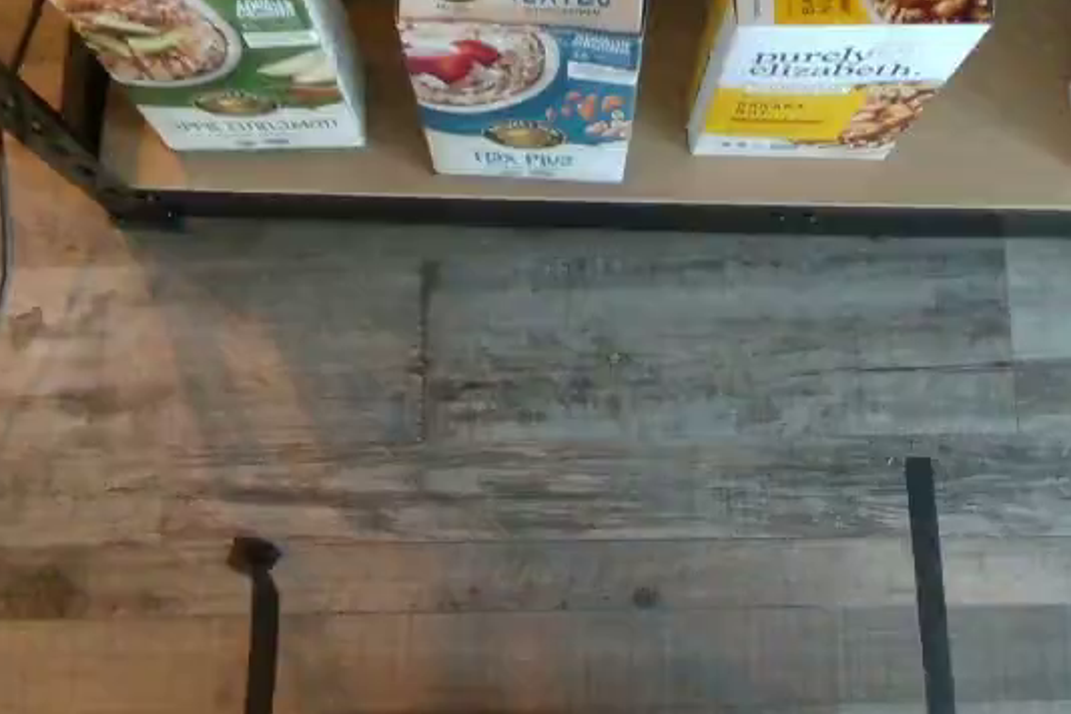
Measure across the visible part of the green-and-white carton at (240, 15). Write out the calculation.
True size ~ 14.3 cm
Endpoints: (71, 20), (344, 12)
Size in the image = sqrt((344 - 71)**2 + (20 - 12)**2) = 273 px
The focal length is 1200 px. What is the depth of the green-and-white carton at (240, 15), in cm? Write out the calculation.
Depth = focal length * true size / size in the image = 1200 * 14.3 / 273 = 62.9 cm
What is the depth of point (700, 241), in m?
0.874
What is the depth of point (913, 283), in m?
0.871
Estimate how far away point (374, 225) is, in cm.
87.1
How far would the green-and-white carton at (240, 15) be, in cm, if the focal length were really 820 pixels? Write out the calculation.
Depth = focal length * true size / size in the image = 820 * 14.3 / 273 = 43.0 cm
